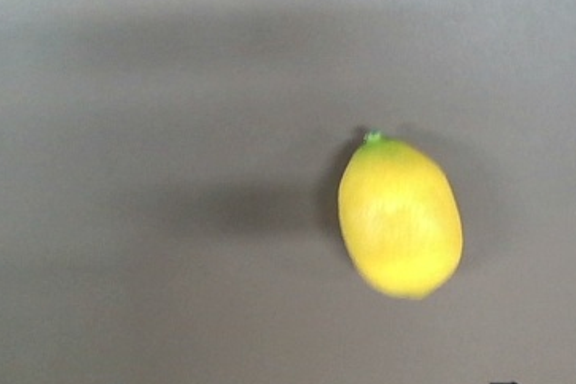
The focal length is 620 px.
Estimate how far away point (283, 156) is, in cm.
33.4
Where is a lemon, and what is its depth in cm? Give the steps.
Position in the image: (400, 222)
Opposite edges: (368, 283), (430, 160)
Size in the image = √((430 - 368)² + (283 - 160)²) = 138 px
Physical size ≈ 6.9 cm
Distance = focal length × physical size / size in the image = 620 × 6.9 / 138 = 31.0 cm
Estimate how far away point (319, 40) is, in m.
0.316
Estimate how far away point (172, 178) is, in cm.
33.8
